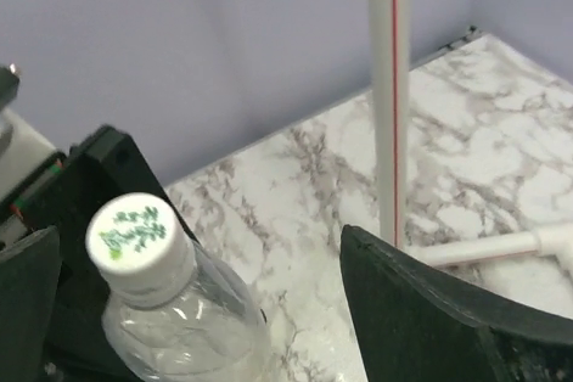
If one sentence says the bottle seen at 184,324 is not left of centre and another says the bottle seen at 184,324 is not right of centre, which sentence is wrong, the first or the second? the first
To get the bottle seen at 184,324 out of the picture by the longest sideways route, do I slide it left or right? right
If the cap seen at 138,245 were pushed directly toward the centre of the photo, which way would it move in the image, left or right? right
